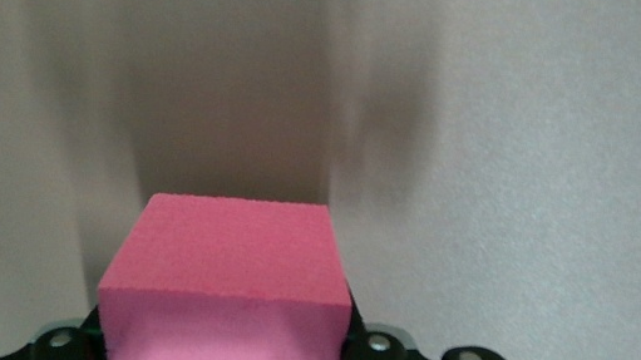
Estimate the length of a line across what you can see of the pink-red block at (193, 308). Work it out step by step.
True size ≈ 6.0 cm
Edge pixels: (99, 308), (350, 308)
Apparent size = 350 − 99 = 251 px
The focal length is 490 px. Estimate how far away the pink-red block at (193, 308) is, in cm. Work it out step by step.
Distance from the camera = focal length × true size / apparent size = 490 × 6.0 / 251 = 11.7 cm
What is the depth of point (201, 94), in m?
0.179
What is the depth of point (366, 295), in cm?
18.2
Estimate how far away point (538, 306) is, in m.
0.166
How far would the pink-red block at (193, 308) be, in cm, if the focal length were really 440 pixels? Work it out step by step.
Distance from the camera = focal length × true size / apparent size = 440 × 6.0 / 251 = 10.5 cm
